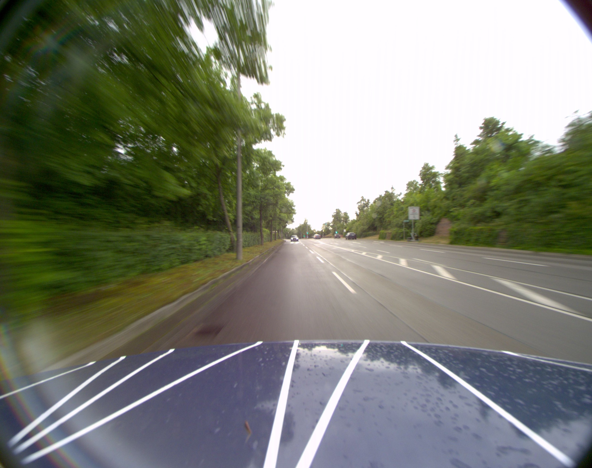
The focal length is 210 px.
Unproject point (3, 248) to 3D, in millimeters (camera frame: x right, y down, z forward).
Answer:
(-3346, 132, 2364)

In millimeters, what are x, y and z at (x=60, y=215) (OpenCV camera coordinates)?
(-7808, -687, 6849)

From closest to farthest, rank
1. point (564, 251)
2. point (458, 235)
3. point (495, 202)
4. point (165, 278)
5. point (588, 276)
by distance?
point (165, 278)
point (588, 276)
point (564, 251)
point (495, 202)
point (458, 235)

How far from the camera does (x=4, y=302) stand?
235 centimetres

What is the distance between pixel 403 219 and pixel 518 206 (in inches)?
652

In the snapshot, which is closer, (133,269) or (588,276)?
(133,269)

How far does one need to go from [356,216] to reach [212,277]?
69319mm

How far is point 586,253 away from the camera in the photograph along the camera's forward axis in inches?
374

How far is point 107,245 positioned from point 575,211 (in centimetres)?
1847

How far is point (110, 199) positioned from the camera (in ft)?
34.4

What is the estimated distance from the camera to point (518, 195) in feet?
49.8

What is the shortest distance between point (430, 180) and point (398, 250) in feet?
134

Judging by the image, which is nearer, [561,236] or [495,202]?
[561,236]

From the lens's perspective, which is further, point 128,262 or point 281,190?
point 281,190

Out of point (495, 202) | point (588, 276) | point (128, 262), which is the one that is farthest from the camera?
point (495, 202)

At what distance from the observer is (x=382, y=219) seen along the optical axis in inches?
1649

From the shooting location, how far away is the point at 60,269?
350cm

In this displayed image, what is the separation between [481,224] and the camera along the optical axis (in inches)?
674

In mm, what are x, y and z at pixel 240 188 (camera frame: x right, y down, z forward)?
(-3330, -2831, 12295)

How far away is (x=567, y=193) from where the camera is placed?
11.0 meters

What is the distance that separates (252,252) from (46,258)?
37.3 feet

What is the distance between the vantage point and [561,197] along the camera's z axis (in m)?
11.5

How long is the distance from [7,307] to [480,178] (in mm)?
28441
